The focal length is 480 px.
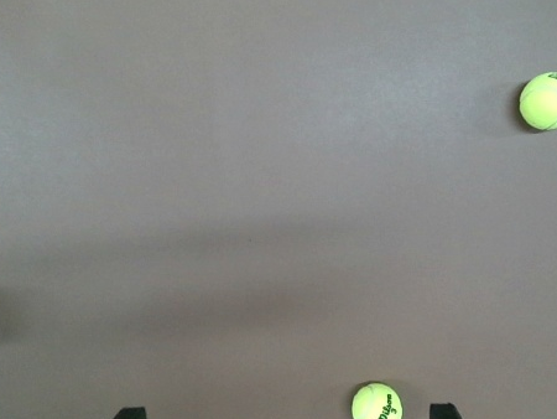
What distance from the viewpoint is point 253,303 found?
672 mm

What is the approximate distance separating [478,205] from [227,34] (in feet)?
1.292

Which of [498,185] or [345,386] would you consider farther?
[345,386]

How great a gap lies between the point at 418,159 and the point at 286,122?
0.590 feet

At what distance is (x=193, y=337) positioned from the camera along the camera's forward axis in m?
0.690

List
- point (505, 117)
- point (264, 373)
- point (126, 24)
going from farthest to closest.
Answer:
point (264, 373)
point (126, 24)
point (505, 117)

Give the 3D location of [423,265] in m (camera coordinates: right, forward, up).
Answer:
(0.198, 0.635, -0.077)

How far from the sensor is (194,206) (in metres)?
0.664

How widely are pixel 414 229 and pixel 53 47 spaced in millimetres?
528

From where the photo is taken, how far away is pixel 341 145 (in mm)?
629

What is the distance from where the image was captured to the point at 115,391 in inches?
28.20

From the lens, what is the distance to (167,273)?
2.236 ft

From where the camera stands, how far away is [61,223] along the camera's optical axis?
691 millimetres

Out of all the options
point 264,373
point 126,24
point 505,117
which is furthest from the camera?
point 264,373

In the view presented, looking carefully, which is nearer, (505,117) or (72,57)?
(505,117)

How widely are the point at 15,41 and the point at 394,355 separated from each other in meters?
0.657

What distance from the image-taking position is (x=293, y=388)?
2.237 ft

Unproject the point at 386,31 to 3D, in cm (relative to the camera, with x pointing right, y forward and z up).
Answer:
(13.7, 60.3, 22.3)

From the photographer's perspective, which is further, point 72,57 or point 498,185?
point 72,57

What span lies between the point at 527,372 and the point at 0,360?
0.770 m

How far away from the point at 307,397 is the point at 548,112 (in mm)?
497

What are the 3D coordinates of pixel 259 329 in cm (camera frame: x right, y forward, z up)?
(-2.6, 67.6, -17.0)

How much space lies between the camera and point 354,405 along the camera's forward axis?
2.098ft
